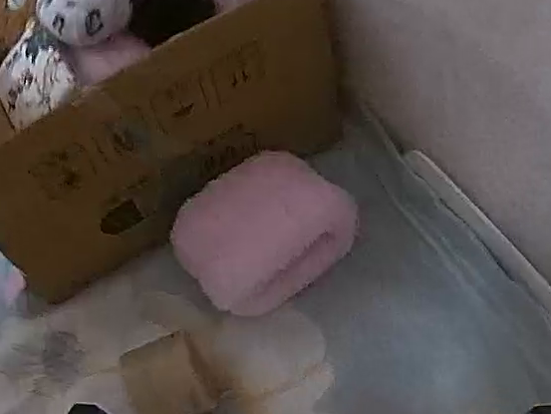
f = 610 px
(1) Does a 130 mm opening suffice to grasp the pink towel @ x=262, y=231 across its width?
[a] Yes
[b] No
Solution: [a]
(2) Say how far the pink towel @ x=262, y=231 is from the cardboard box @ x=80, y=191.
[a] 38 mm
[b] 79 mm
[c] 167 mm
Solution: [b]
